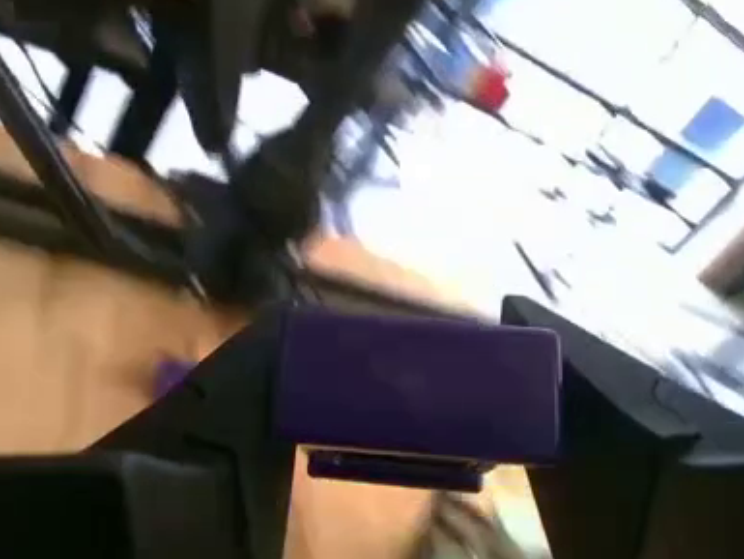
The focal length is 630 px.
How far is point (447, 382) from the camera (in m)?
0.07
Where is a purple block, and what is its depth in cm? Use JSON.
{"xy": [420, 383], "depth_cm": 7.3}
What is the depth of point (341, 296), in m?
0.69
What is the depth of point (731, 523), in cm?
5.0
